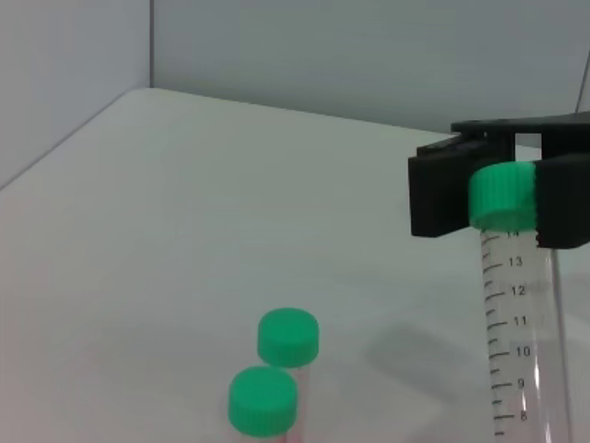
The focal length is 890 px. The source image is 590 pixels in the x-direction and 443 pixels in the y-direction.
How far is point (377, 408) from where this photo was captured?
17.66 inches

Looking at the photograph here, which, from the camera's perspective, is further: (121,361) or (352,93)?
(352,93)

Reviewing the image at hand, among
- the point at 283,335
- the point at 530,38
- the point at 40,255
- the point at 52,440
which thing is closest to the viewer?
the point at 283,335

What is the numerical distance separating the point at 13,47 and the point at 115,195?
0.12 metres

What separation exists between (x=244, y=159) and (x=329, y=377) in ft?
0.86

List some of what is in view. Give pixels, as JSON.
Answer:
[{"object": "tube", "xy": [517, 409]}]

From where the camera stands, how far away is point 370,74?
2.544 ft

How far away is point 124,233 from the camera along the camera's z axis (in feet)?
1.89

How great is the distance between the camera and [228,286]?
531mm

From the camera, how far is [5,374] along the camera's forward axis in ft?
1.47

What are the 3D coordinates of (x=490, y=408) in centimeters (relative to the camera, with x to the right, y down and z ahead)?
(9.9, 9.5, 45.7)

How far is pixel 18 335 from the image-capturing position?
0.48 metres

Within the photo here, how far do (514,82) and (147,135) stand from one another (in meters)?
0.31

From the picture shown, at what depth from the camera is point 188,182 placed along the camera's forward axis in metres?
0.65

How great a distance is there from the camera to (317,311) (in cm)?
51.7

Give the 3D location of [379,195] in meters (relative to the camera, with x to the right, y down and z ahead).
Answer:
(0.062, -0.019, 0.654)

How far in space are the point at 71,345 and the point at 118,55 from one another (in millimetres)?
342

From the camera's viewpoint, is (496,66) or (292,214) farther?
(496,66)
